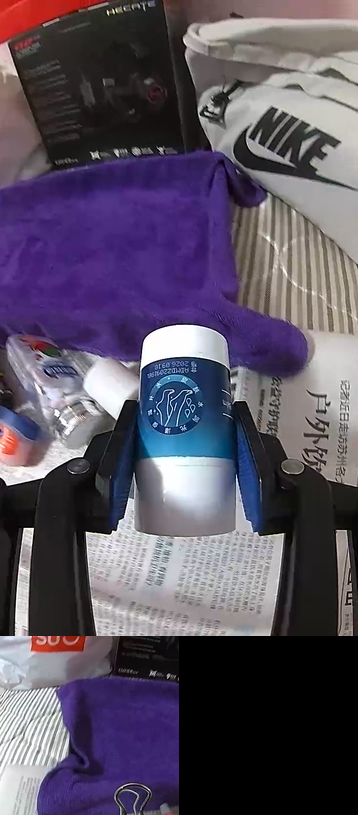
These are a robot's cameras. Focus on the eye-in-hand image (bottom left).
closer one (the surface at (93, 660), the purple towel @ (160, 742)): the purple towel @ (160, 742)
depth excess of the surface at (67, 663) over the surface at (43, 733): 0.053 m
the surface at (6, 707) observed depth: 0.332 m
the surface at (67, 658) depth estimate: 0.318 m
distance camera to the surface at (65, 638): 0.289 m
line length the purple towel @ (160, 742) to the surface at (6, 707): 0.262 m
distance camera to the surface at (66, 686): 0.303 m
